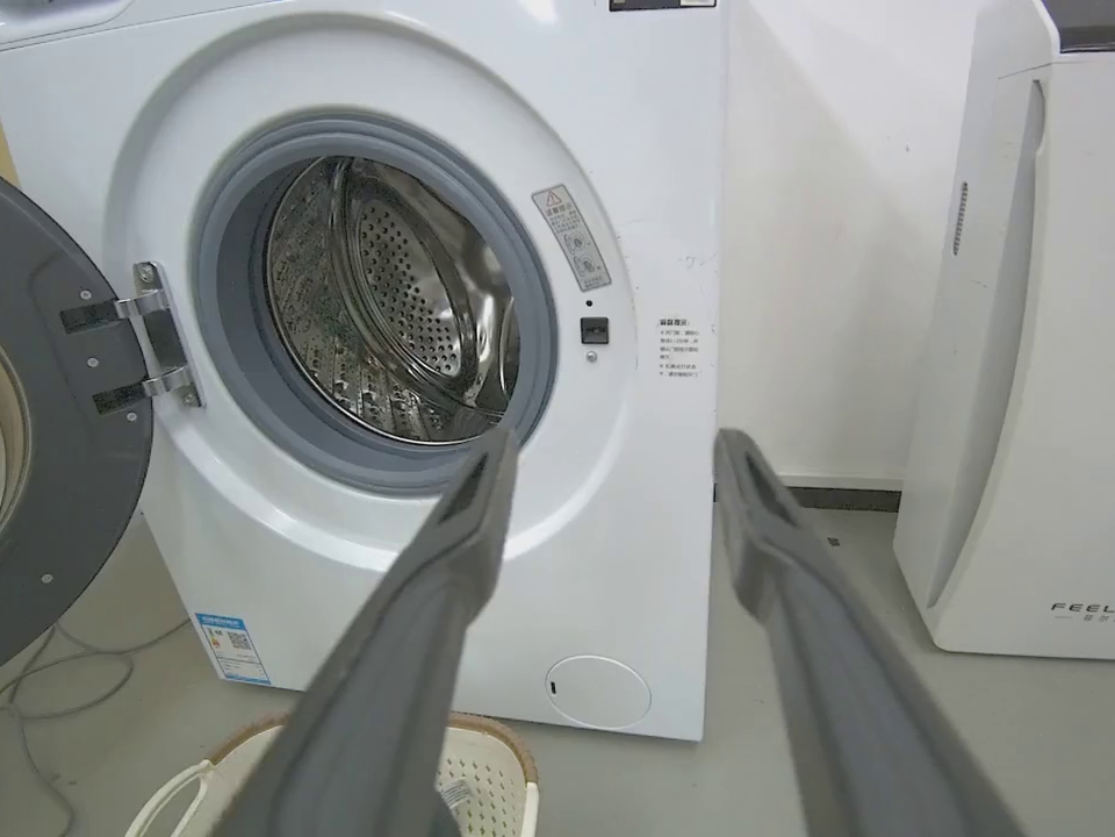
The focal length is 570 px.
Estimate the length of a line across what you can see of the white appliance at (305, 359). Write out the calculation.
Physical size ≈ 55.2 cm
Edges: (0, 351), (714, 370)
Apparent size = √((714 − 0)² + (370 − 351)²) = 714 px
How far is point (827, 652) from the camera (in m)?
0.072
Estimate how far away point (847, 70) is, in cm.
75.6
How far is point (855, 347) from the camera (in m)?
0.898
